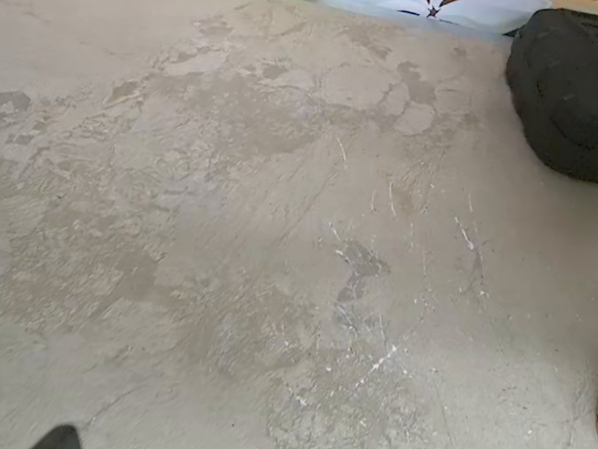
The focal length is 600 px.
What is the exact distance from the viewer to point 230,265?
381 millimetres

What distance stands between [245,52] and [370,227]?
0.17 m

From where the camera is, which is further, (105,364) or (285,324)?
(285,324)

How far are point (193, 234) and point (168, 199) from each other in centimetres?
2.9

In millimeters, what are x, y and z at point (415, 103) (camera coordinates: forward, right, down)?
(483, 98, -95)

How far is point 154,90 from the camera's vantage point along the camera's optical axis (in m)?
0.44

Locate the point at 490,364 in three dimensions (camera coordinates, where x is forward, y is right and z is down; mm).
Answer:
(376, 120, 79)

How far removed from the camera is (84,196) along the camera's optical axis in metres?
0.39

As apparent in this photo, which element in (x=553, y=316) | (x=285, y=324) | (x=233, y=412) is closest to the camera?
(x=233, y=412)

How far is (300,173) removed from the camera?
0.42 meters

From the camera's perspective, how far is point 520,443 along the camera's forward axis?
355mm

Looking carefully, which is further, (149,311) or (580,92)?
(580,92)

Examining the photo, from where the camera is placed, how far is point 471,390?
366 millimetres

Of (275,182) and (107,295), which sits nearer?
(107,295)

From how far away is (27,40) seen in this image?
44.4 cm

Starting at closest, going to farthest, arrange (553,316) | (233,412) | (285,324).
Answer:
1. (233,412)
2. (285,324)
3. (553,316)

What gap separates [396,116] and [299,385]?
0.712 feet

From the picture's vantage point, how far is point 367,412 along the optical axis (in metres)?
0.35

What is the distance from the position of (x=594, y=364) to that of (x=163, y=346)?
268 mm

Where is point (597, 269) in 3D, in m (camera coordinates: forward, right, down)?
(0.428, 0.220, 0.030)

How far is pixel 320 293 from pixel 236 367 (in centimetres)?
6.5

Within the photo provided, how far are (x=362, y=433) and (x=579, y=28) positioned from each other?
352 mm

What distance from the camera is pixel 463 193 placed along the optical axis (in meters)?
0.44
